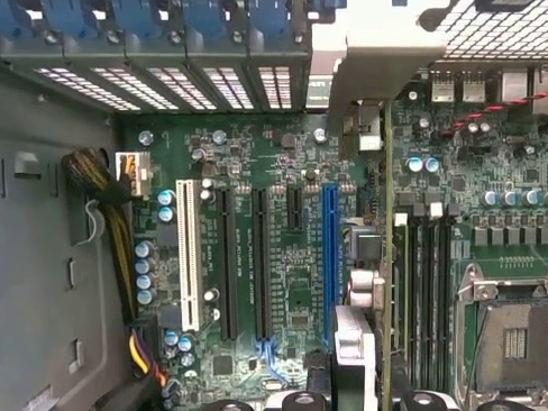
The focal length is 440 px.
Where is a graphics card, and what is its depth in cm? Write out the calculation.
Pixel: (354, 389)
Endpoints: (332, 394), (375, 394)
Apparent size = 375 - 332 = 43 px
True size ≈ 1.2 cm
Distance = focal length * true size / apparent size = 440 * 1.2 / 43 = 12.3 cm
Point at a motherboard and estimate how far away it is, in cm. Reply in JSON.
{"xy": [297, 307], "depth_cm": 26.7}
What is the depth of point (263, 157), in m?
0.259
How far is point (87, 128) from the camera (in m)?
0.218
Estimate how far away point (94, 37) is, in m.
0.144
